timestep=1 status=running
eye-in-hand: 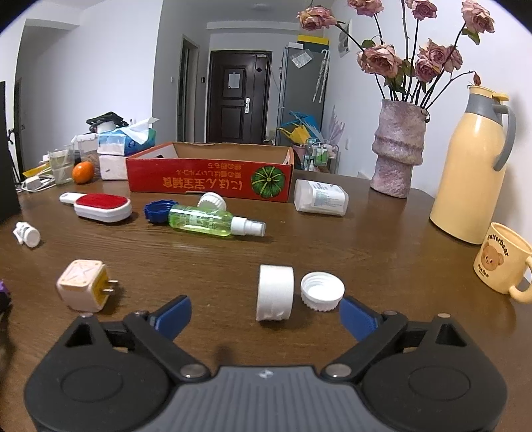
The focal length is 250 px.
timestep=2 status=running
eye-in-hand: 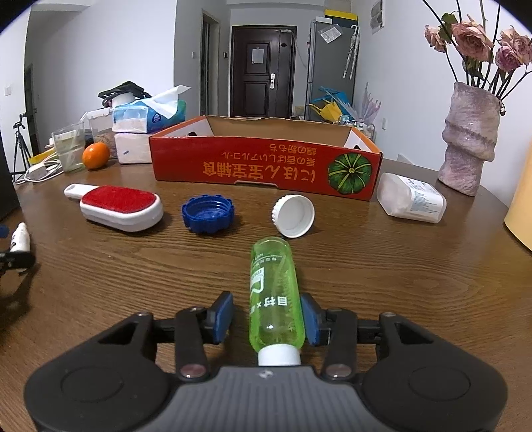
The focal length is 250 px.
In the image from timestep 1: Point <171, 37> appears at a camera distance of 216.1 cm.
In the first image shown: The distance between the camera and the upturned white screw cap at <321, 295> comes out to 21.2 cm.
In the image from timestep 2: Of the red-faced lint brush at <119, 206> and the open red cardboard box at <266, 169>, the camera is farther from the open red cardboard box.
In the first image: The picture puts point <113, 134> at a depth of 46.6 cm.
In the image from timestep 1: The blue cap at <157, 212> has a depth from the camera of 32.2 cm.
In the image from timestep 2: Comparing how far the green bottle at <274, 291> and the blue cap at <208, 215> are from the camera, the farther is the blue cap.
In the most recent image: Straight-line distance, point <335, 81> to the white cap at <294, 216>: 290.2 cm.
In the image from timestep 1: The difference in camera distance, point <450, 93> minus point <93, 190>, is 10.5 cm.
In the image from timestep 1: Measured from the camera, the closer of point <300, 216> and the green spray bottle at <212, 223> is the green spray bottle at <212, 223>.
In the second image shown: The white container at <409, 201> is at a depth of 26.1 cm.
